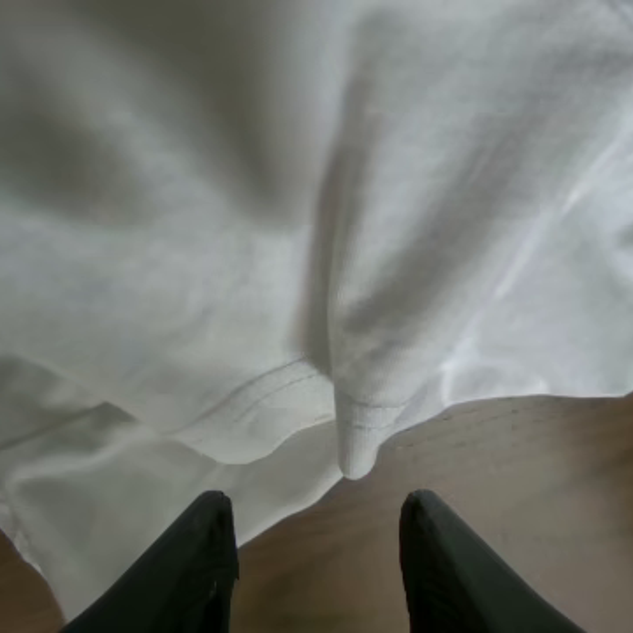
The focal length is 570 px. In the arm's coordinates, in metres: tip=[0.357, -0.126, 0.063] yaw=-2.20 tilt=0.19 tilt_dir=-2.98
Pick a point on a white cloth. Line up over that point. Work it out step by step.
White cloth: pixel (215, 225)
Where the gripper would land: (277, 282)
Gap right in the picture ≈ -0.016 m
Gap up in the picture ≈ 0.017 m
Picture right, in the arm's axes = (cos(yaw), sin(yaw)) = (cos(-2.20), sin(-2.20)) = (-0.589, -0.808)
Picture up, in the arm's axes = (-sin(yaw), cos(yaw)) = (0.808, -0.589)
Move = gap right · picture right + gap up · picture up = -0.016 · (-0.589, -0.808) + 0.017 · (0.808, -0.589) = (0.023, 0.003) m
Goal = tip + move = (0.357, -0.126) + (0.023, 0.003) = (0.380, -0.123) m
Length of the move = √(0.023² + 0.003²) = 0.023 m
Already lined up (within 0.02 m)? 0.023 ≥ 0.02, so no
